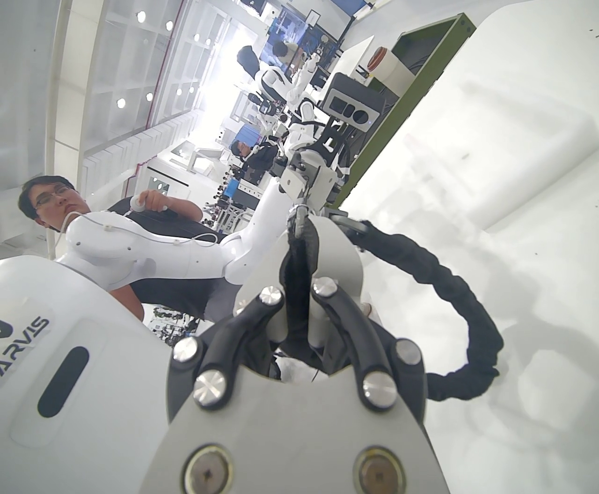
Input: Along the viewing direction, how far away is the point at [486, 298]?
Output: The distance between the camera and the point at [486, 298] comes out to 267 mm.
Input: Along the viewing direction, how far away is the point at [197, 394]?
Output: The distance between the camera and the point at [197, 394] comes out to 55 mm.
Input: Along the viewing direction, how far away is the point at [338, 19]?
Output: The distance between the camera and the point at [338, 19] comes out to 3968 mm.
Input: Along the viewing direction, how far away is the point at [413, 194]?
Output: The distance between the camera and the point at [413, 194] comes out to 442 mm.
